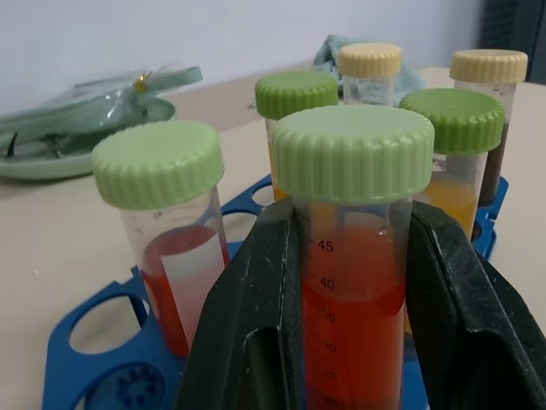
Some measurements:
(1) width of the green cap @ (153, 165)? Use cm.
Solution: 3.5 centimetres.
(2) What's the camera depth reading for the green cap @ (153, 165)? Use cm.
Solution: 10.0 centimetres.
